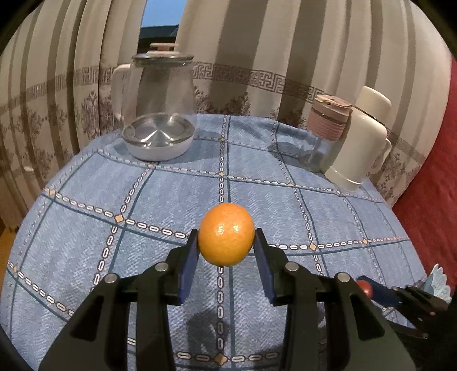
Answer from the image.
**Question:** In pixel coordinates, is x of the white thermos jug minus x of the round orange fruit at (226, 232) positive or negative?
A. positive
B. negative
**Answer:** A.

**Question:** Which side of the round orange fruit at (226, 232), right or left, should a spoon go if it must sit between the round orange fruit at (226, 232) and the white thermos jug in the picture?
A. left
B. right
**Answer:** B.

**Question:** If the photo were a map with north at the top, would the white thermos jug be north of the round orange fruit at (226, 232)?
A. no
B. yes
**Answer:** B.

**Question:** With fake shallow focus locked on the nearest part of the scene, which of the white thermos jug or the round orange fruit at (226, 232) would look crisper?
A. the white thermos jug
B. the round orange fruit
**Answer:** B.

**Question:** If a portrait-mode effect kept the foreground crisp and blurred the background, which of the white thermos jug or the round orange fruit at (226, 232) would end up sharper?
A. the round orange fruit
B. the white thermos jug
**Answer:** A.

